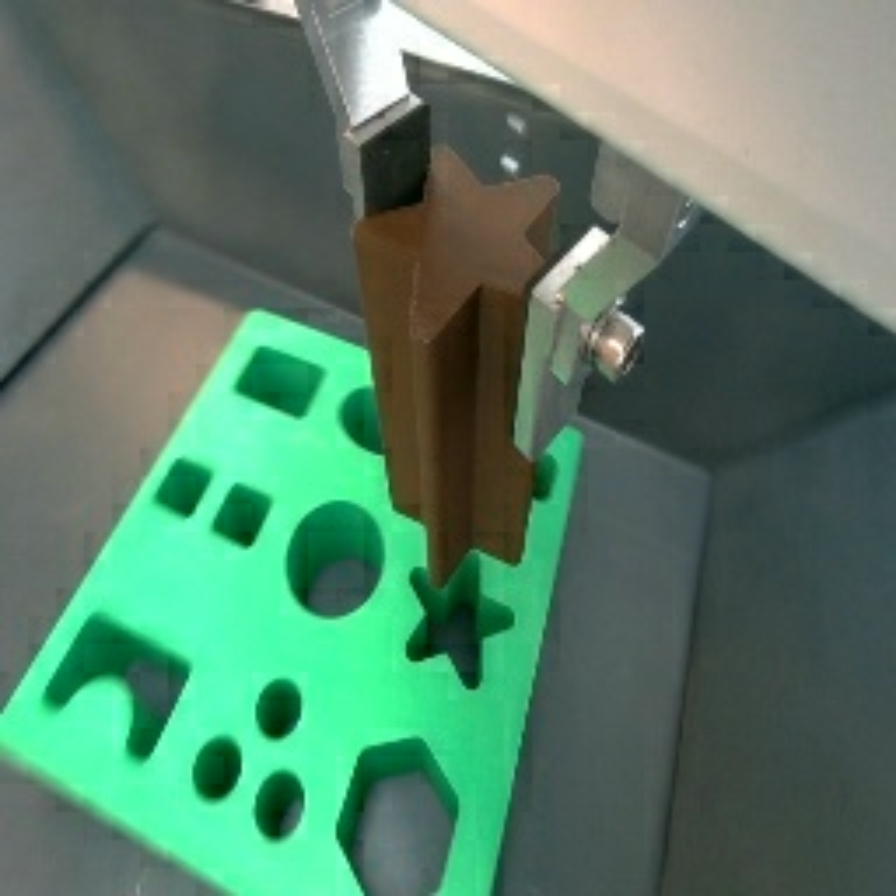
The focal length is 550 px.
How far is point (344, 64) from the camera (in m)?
0.12
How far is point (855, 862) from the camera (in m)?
0.22
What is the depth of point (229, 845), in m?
0.23
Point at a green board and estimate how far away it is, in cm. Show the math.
Location: (201, 691)
Edge pixels: (106, 547), (523, 710)
Size in pixels = sqrt((523 - 106)^2 + (710 - 547)^2) = 448 px
Actual size: about 22.7 cm
Depth = focal length * actual size / size in pixels = 550 * 22.7 / 448 = 27.9 cm
